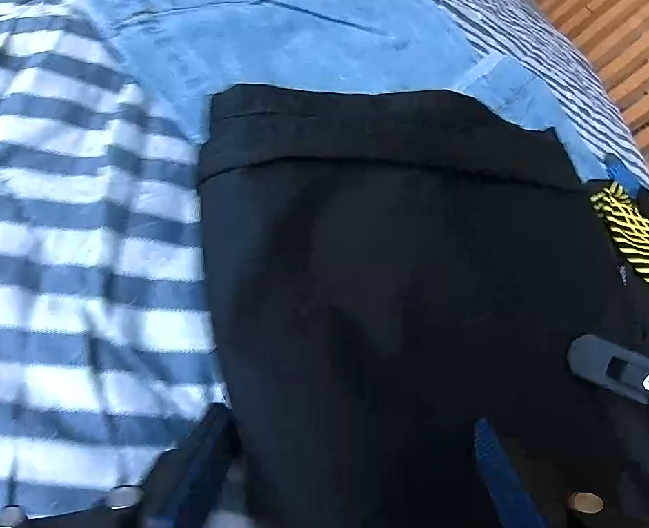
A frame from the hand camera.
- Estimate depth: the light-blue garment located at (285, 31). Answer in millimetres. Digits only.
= 215
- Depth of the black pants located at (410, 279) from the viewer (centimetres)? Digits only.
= 14.9
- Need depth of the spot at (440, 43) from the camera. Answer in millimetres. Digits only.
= 280
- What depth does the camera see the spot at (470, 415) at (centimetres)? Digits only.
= 13.4
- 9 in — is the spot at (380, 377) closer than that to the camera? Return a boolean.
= true
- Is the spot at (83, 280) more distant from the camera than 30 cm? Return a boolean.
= false
